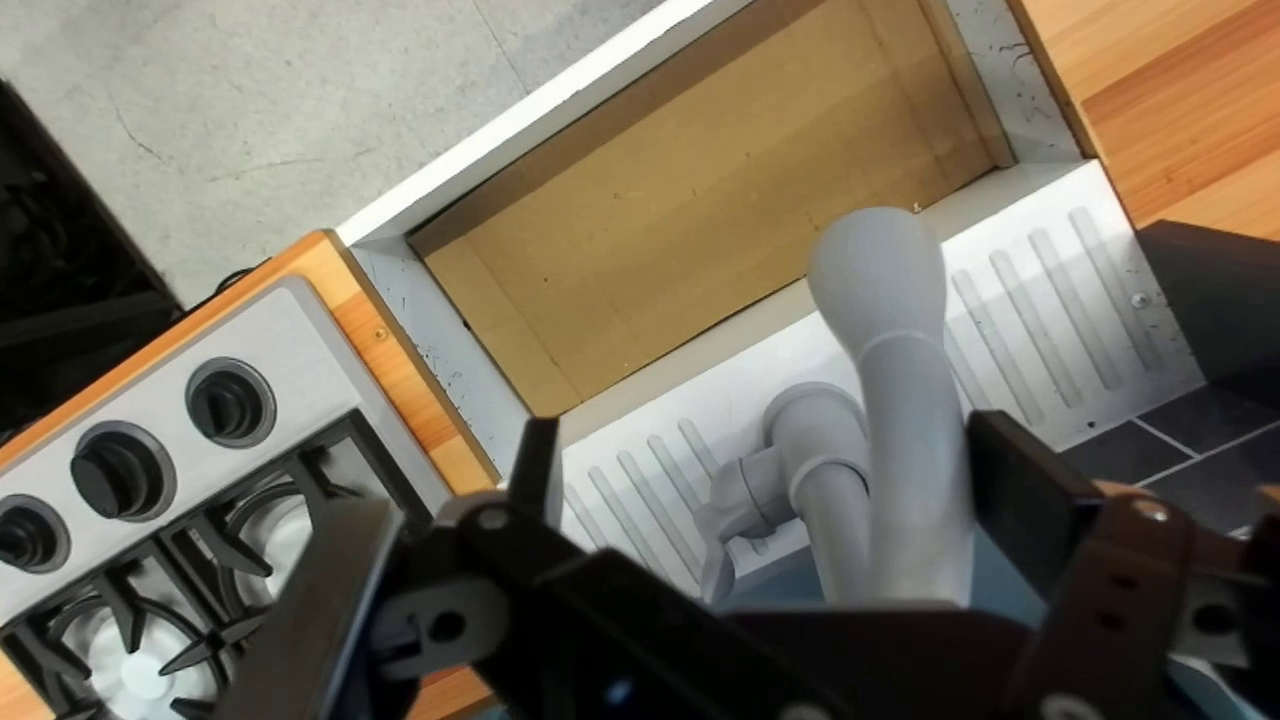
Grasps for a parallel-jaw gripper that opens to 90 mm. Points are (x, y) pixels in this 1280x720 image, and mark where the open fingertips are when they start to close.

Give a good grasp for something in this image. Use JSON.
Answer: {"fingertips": [[217, 462], [234, 348]]}

